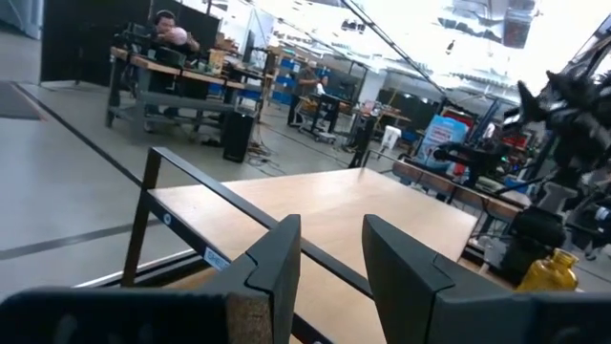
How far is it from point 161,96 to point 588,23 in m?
4.737

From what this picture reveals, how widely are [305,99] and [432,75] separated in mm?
2102

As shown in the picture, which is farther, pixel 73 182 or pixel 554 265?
pixel 73 182

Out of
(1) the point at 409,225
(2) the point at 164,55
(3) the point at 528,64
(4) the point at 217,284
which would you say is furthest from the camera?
(3) the point at 528,64

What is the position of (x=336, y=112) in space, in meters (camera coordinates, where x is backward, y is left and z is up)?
(-5.214, -0.487, 1.056)

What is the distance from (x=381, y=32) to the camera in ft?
16.331

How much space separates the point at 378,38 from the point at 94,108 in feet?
14.127

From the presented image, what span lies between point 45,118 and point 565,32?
18.940 feet

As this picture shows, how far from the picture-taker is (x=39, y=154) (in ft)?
7.771

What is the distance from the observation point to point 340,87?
5247 millimetres

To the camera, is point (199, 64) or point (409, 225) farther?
point (199, 64)

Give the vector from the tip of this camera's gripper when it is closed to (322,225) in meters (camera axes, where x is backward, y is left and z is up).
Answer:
(-0.150, -0.002, -0.023)

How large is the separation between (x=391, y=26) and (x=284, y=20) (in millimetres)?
1825

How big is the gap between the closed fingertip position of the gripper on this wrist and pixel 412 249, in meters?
0.036

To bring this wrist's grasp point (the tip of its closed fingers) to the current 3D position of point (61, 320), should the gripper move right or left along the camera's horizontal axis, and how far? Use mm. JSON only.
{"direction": "left", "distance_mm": 38}

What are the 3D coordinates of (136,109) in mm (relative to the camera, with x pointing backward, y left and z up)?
(-3263, 1811, 697)

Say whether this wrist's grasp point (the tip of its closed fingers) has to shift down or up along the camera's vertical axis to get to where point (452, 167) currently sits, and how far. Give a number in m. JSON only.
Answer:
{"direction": "up", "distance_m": 0.063}

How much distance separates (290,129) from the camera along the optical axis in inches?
218.98

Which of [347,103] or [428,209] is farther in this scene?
[347,103]

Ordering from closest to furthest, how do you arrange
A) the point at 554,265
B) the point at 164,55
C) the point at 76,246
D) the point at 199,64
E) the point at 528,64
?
1. the point at 554,265
2. the point at 76,246
3. the point at 164,55
4. the point at 199,64
5. the point at 528,64

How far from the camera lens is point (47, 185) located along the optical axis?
2015 millimetres

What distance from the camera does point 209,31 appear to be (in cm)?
380.4

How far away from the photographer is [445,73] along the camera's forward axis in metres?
4.694

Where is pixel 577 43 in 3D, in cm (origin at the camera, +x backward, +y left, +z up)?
(-354.1, -311.7, 152.0)

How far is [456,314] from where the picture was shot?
0.173ft

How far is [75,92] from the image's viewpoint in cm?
443.3

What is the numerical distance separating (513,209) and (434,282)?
181.7 centimetres
